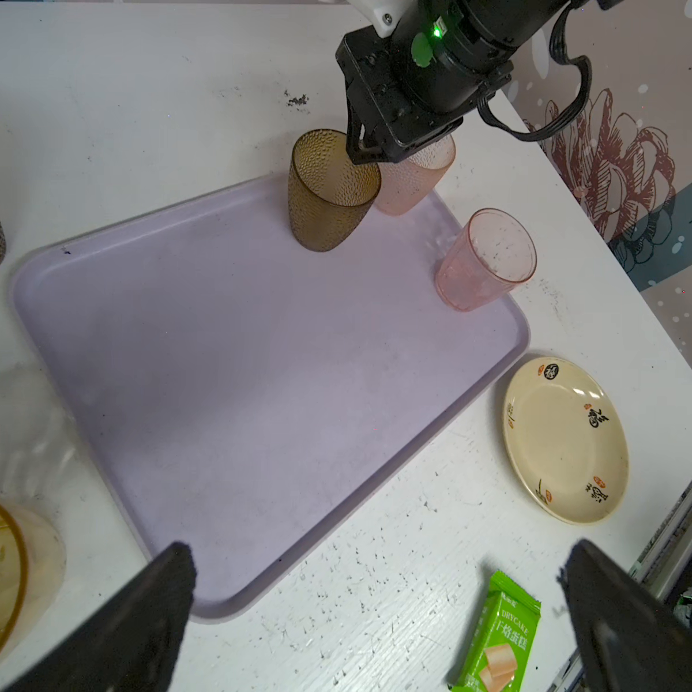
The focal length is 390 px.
### Does the right side of the frame lie nearer to the green snack packet @ column 493, row 666 than the left side does?
yes

### To push the brown dimpled translucent plastic tumbler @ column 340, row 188 away from the green snack packet @ column 493, row 666, which side of the brown dimpled translucent plastic tumbler does my hand go on, left or right, from the camera's view?
right

### Using screen coordinates where y increases downward, is the dy needed to move a cursor from the brown dimpled translucent plastic tumbler to the green snack packet @ column 493, row 666 negative or positive?
positive

